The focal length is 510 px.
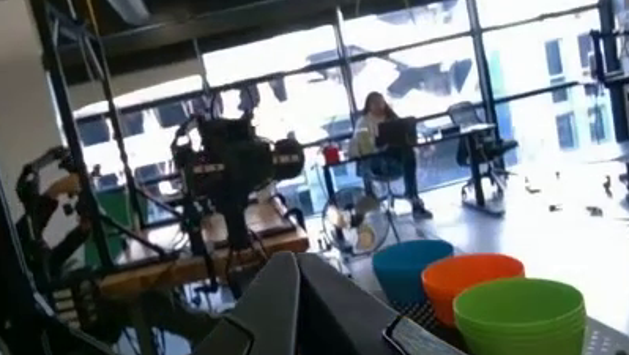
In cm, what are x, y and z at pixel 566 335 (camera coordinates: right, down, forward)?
(22.5, 14.2, 48.3)

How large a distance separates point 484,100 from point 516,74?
1.199ft

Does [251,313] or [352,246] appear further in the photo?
[352,246]

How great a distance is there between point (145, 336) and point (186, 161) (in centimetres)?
144.4

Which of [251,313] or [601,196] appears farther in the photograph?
[601,196]

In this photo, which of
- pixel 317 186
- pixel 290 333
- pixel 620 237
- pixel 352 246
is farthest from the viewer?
pixel 317 186

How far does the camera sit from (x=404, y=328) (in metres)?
0.07

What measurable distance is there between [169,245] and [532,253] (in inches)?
109.51

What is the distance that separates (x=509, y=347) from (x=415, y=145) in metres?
4.58

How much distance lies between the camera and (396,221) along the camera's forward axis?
5053 mm

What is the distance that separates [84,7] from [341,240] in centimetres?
317.0

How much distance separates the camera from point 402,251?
2.646ft

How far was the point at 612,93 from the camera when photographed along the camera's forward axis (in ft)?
15.74

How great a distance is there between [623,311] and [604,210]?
184.4cm

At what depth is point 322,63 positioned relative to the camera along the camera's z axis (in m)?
4.92

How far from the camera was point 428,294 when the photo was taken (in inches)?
25.40

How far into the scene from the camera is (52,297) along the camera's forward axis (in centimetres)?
184.9

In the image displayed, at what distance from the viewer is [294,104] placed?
16.176ft

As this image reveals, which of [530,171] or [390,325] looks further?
[530,171]

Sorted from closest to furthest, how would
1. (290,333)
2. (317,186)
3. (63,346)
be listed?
(290,333) < (63,346) < (317,186)

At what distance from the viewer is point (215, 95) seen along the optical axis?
4854 mm

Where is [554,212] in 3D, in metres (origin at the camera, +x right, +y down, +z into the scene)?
(2.028, 0.300, 4.603)

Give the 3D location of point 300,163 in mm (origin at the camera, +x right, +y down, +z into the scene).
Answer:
(-24, -22, 797)
